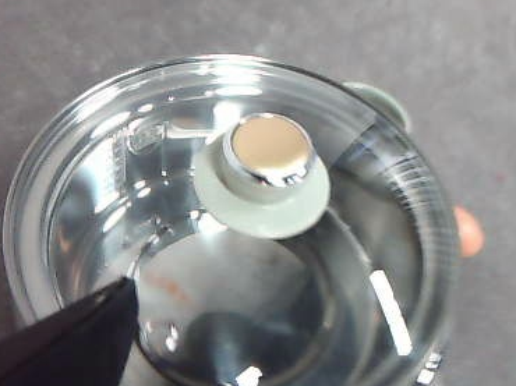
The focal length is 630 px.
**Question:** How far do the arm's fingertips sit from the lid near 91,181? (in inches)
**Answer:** 10.6 inches

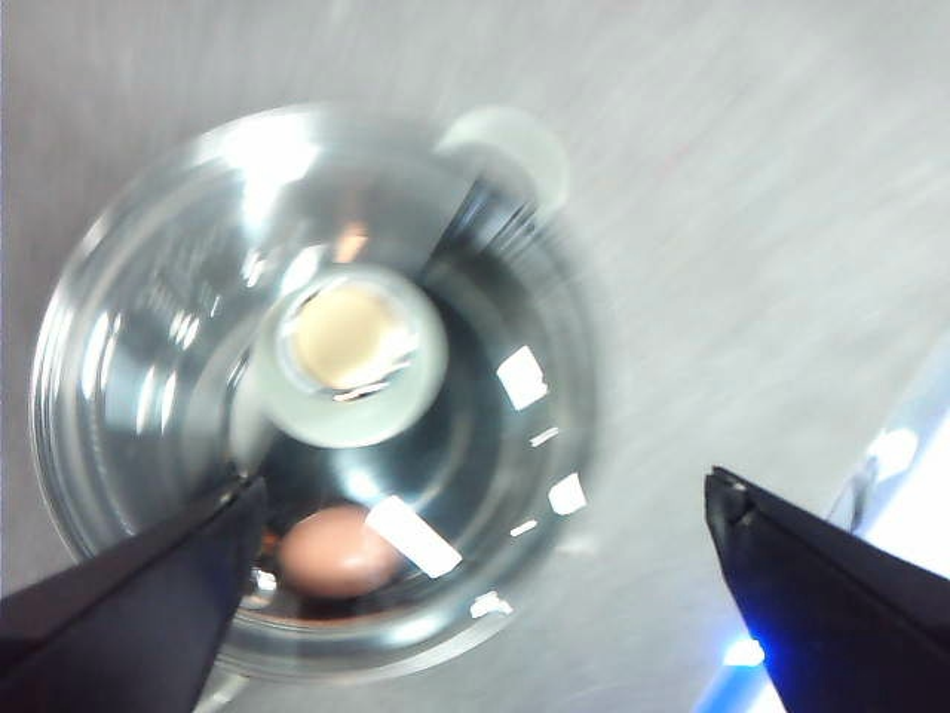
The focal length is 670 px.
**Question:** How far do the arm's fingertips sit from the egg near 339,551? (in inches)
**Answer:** 8.4 inches

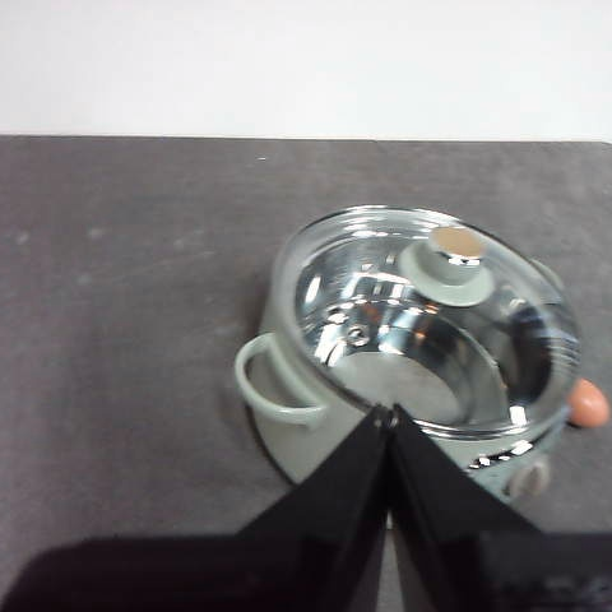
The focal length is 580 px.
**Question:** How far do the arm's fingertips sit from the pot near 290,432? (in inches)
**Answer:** 10.6 inches

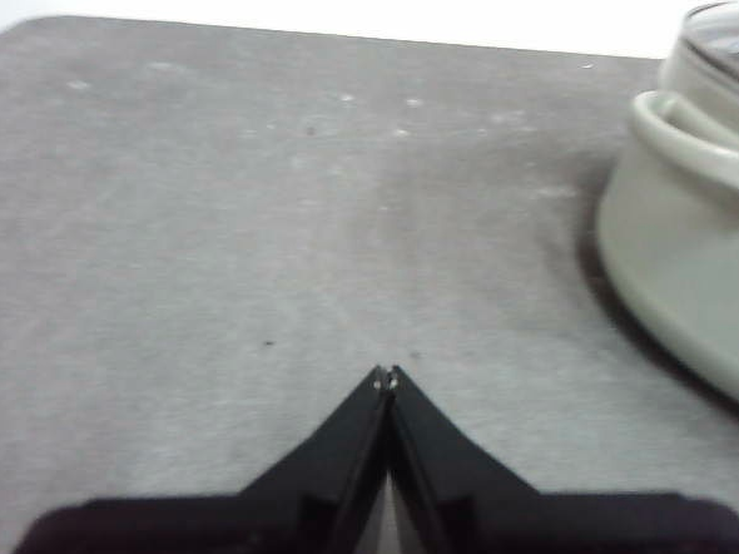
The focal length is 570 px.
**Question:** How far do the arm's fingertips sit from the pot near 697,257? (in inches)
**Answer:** 6.9 inches

